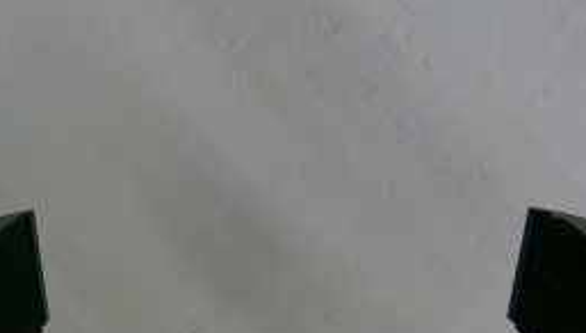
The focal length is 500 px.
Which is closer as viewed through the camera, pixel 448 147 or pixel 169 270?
pixel 169 270

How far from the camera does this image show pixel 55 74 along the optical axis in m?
0.175

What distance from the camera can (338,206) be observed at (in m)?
0.197

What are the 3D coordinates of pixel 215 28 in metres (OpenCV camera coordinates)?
(-0.030, -0.052, 0.188)

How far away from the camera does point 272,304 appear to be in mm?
191

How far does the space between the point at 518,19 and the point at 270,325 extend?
0.156 meters

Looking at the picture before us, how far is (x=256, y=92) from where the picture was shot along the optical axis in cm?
19.1

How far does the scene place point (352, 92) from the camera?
199mm

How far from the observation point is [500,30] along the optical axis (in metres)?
0.213

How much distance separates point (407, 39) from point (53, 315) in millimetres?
173

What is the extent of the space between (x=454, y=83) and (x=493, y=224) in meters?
0.059

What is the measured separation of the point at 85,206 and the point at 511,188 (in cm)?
16.9

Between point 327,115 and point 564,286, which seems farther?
point 327,115

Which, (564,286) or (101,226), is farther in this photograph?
(101,226)

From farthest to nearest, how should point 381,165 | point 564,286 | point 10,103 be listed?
point 381,165 > point 10,103 > point 564,286

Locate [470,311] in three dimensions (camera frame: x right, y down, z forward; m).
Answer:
(0.071, 0.059, 0.209)

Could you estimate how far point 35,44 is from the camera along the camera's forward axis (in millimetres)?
174

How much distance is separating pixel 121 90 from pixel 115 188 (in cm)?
3.7

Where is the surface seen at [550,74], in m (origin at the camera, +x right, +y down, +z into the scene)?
(0.102, -0.037, 0.217)

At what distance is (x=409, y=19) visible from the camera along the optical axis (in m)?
0.205

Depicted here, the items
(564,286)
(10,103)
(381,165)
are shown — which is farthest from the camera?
(381,165)

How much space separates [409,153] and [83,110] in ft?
0.416

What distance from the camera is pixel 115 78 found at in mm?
180
